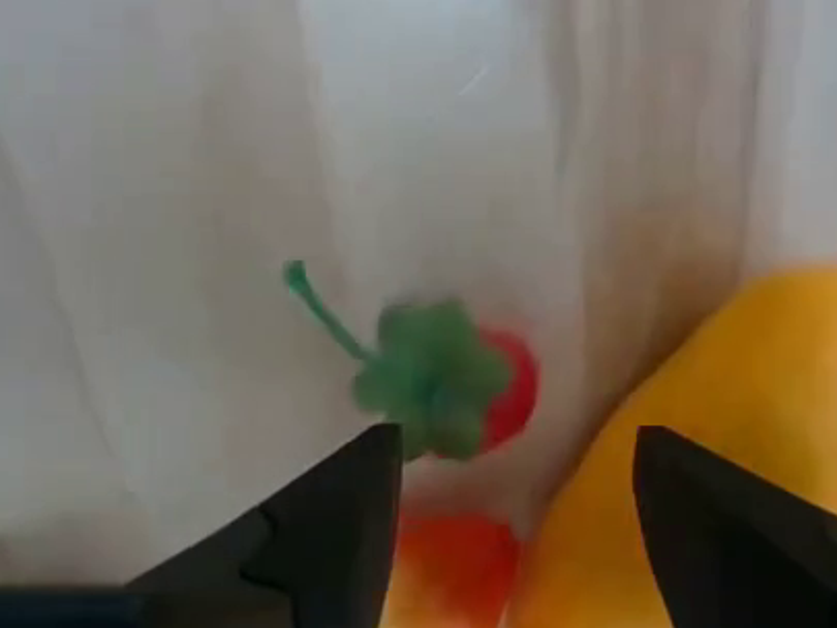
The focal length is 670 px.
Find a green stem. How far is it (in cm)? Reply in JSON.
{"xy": [463, 385], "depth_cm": 11.4}
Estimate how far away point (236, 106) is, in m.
0.097
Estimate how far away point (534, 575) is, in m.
0.125
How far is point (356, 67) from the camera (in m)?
0.100
